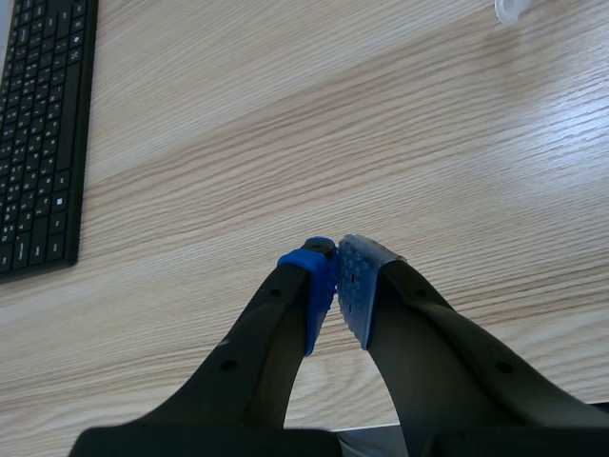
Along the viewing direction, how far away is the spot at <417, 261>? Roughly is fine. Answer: 0.19 meters.
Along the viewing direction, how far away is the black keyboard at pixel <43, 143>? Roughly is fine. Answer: 0.33 meters.
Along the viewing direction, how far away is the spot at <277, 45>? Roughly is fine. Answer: 0.26 meters.
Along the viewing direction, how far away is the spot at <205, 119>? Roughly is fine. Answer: 0.27 meters.
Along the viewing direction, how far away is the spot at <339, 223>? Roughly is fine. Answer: 0.21 meters.
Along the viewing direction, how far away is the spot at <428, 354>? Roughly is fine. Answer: 0.08 meters.
